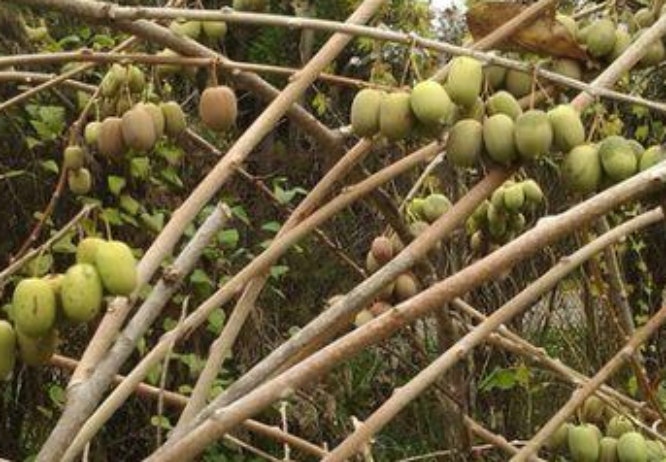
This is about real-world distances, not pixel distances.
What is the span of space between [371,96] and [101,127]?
1.00 feet

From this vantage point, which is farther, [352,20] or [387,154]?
[387,154]

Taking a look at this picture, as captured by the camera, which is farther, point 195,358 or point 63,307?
point 195,358

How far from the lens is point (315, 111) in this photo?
4.98 m

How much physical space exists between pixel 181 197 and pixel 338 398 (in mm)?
1129

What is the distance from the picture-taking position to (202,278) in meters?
3.33

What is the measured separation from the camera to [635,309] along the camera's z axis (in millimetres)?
5948

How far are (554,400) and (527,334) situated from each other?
309 mm

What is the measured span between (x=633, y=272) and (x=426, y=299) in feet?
17.5

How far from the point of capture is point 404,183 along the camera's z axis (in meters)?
4.62

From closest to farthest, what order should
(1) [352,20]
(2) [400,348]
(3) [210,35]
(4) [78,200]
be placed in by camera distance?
(1) [352,20]
(3) [210,35]
(4) [78,200]
(2) [400,348]

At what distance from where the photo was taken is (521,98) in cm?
89

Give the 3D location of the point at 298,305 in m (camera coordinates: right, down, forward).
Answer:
(-0.13, 0.27, 4.37)

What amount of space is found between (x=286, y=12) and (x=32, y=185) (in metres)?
1.63

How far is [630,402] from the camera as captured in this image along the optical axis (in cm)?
148

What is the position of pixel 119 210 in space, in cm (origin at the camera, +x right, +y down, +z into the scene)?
(-61, -6, 344)

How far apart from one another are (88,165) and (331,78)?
88.1 inches

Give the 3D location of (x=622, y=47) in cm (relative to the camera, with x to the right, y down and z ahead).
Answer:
(22, -14, 94)

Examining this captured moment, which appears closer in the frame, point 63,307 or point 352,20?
point 63,307

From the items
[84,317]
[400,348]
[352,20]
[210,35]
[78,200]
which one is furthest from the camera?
[400,348]

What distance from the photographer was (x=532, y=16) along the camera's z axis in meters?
0.92

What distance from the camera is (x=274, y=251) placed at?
30.5 inches

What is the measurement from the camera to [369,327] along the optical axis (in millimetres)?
647
